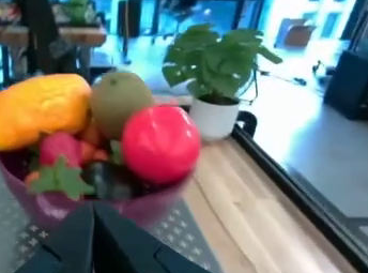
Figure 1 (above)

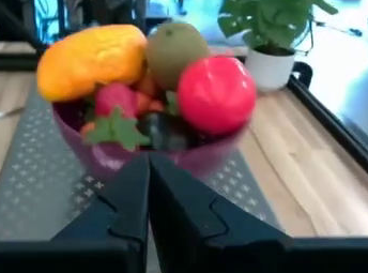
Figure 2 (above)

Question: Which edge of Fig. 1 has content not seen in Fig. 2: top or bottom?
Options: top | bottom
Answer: top

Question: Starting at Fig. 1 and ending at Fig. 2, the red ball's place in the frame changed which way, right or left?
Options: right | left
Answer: right

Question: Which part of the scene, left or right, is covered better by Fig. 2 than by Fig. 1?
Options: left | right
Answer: left

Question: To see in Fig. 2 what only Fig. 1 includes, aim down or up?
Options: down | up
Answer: up

